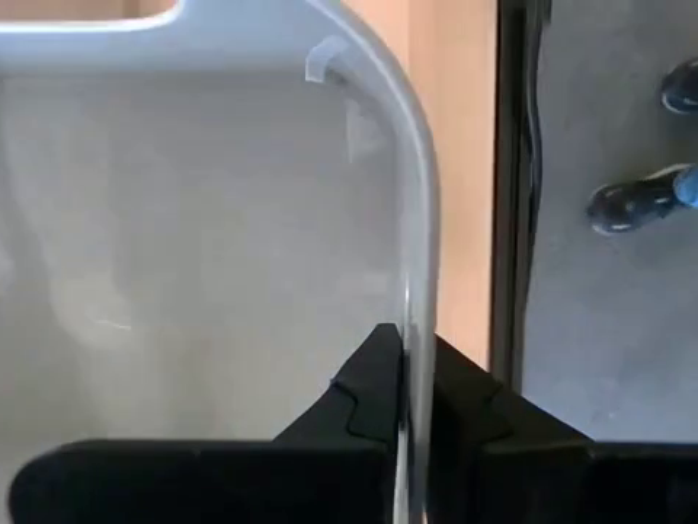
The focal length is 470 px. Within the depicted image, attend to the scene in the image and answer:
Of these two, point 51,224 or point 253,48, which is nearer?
point 253,48

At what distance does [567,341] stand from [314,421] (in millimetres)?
1080

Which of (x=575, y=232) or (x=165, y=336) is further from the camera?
(x=575, y=232)

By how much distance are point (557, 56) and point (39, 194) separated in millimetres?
1042

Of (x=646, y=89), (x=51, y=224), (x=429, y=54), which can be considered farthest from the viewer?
(x=646, y=89)

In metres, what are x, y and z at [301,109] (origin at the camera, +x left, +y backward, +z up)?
(0.014, -0.144, 0.046)

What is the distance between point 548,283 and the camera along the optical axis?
3.305 ft

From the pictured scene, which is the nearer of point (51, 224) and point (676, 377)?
point (51, 224)

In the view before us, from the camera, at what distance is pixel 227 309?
0.158m

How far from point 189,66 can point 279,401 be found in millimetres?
111

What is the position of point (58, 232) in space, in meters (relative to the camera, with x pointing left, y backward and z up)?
(0.097, -0.160, 0.010)

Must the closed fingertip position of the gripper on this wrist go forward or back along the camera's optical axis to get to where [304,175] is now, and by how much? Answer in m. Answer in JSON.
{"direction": "forward", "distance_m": 0.038}

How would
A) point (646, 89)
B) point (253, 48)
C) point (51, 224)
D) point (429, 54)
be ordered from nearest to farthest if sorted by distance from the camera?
point (253, 48) → point (51, 224) → point (429, 54) → point (646, 89)

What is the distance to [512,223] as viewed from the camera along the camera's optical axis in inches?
11.52

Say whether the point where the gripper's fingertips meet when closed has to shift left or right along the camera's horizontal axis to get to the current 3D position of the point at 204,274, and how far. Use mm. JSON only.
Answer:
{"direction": "left", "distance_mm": 62}

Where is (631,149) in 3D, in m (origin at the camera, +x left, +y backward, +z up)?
(-0.591, -0.956, 0.235)

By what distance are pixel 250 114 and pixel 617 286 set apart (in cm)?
104.0

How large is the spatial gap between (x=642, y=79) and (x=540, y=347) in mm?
599

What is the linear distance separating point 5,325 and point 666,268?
1129 mm

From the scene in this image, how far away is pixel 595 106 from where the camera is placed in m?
0.958

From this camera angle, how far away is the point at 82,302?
16.3cm

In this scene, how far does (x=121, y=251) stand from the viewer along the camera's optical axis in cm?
15.9

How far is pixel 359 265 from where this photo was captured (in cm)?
15.0

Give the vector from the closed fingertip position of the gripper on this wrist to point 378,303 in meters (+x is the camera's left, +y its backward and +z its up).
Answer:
(0.005, -0.042, 0.007)

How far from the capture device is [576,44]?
37.35 inches

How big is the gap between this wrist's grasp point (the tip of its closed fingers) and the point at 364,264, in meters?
0.046

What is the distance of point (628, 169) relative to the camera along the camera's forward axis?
3.149 feet
